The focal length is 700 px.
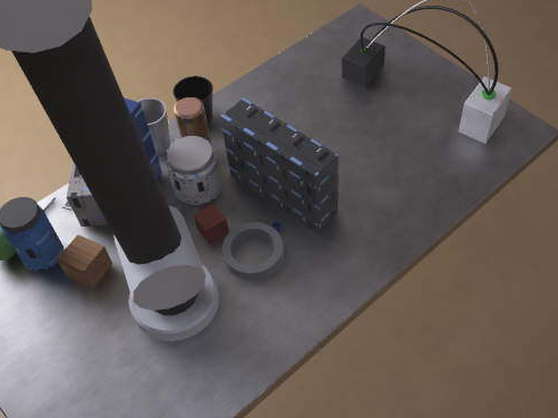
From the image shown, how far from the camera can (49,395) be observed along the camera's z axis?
1.102 metres

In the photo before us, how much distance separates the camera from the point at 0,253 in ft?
4.003

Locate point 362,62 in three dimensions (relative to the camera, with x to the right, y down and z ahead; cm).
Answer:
(17.0, -29.9, 141.5)

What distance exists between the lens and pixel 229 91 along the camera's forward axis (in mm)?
1473

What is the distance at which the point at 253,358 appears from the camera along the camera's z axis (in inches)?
43.83

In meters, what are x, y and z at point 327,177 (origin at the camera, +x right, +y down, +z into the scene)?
(0.080, -0.053, 1.151)

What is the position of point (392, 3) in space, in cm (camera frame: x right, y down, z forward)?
(45.4, -81.9, 275.0)

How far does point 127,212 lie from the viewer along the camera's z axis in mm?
902

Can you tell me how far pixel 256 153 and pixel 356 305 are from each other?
30.8 cm

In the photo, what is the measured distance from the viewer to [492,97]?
1.298m

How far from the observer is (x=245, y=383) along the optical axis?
1090 millimetres

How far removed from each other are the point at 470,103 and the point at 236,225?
19.52 inches

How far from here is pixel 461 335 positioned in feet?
6.195

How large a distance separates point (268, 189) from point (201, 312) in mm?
262

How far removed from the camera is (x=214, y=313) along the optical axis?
115.7 cm
